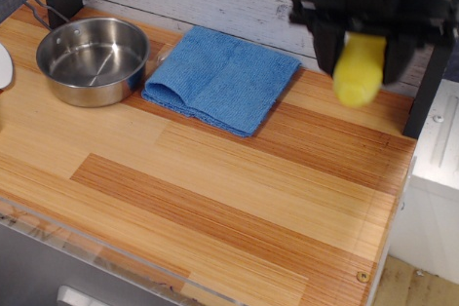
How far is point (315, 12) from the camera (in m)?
0.39
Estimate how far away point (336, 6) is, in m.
0.36
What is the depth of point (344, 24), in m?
0.38
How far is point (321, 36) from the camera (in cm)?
38.4
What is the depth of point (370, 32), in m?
0.38
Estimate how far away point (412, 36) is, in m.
0.36
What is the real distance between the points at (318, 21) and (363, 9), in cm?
3.1
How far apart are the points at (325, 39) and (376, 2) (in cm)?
4.5
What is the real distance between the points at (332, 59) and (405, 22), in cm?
5.4
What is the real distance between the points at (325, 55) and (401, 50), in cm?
4.9
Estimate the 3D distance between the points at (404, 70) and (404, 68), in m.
0.003
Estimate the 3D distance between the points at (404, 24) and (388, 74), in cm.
4.0
